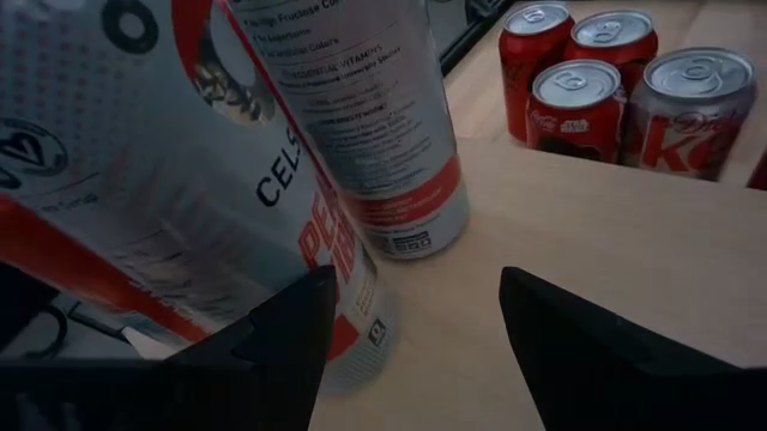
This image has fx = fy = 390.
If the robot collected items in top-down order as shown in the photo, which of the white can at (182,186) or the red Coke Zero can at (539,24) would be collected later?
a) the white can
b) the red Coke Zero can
a
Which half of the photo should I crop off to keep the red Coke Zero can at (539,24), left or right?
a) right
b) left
b
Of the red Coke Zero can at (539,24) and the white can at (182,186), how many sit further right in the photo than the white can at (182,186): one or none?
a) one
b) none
a
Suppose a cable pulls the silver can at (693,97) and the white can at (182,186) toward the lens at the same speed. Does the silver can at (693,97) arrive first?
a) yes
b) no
b
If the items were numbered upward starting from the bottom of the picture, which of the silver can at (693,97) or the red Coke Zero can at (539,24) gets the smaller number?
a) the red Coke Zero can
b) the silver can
b
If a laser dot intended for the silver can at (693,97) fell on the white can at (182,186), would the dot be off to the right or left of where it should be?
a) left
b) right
a
